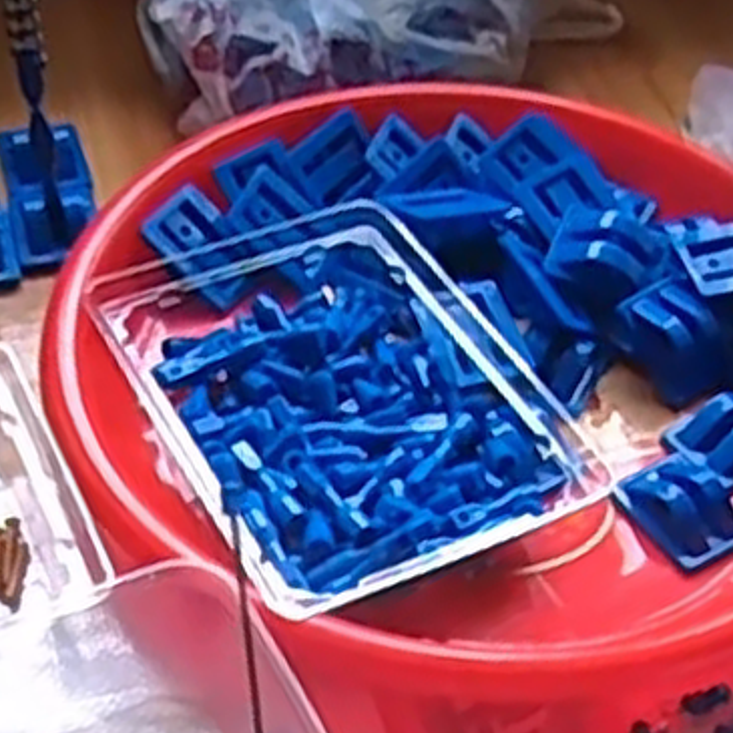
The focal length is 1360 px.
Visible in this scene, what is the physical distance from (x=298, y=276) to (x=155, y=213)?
0.197 ft

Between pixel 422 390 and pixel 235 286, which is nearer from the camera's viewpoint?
pixel 422 390

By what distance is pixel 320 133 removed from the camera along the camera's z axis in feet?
1.89

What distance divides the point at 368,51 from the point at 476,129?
2.47 inches

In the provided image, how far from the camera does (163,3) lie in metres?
0.60

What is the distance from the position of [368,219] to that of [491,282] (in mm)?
54

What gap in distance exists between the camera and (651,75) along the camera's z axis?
0.70 m

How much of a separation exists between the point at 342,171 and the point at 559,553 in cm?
19.8

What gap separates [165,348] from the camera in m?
0.51

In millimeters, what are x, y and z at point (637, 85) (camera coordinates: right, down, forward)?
(135, -139, 688)

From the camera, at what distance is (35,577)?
0.44 metres

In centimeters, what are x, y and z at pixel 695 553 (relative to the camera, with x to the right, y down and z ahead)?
(11.1, 6.3, 45.0)

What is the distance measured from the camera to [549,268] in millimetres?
531

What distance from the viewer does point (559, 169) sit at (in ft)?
1.83

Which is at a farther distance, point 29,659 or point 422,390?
point 422,390

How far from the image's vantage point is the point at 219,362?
1.627 ft

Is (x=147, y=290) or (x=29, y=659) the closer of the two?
(x=29, y=659)

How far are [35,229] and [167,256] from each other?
63 millimetres

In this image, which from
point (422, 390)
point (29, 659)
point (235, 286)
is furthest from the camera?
point (235, 286)

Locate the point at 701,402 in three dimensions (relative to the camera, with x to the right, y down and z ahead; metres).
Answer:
(0.124, 0.013, 0.500)

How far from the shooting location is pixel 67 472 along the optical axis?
17.41 inches

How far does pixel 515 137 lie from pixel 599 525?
189 mm

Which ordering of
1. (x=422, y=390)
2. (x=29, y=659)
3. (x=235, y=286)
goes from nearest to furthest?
(x=29, y=659) < (x=422, y=390) < (x=235, y=286)
